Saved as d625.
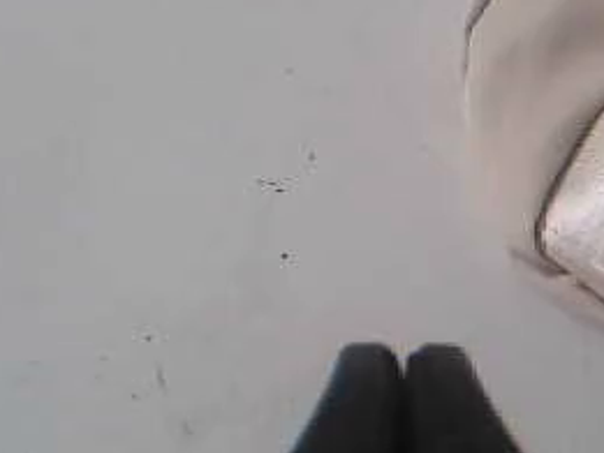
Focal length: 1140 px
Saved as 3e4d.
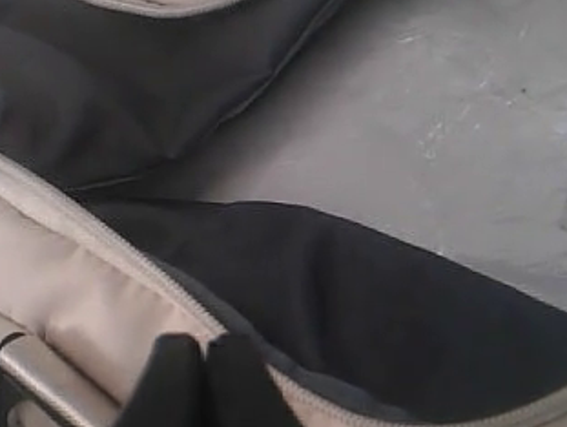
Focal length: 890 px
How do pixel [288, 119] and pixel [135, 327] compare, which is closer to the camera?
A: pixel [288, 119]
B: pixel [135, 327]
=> B: pixel [135, 327]
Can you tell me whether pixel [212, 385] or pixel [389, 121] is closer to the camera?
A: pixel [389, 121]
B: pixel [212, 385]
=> B: pixel [212, 385]
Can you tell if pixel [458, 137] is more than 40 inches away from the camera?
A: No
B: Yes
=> A: No
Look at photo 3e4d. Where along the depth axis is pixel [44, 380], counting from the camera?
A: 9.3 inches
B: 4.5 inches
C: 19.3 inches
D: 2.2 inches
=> A: 9.3 inches
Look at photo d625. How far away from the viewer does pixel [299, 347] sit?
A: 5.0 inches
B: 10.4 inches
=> B: 10.4 inches
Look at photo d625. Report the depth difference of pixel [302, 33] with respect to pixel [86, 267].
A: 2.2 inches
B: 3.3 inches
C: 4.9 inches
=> A: 2.2 inches
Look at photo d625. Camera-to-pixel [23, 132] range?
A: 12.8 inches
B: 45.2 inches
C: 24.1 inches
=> A: 12.8 inches
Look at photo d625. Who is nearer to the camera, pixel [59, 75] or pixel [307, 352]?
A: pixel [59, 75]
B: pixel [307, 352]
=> B: pixel [307, 352]
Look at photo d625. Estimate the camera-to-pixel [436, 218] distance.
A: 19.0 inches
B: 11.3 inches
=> B: 11.3 inches
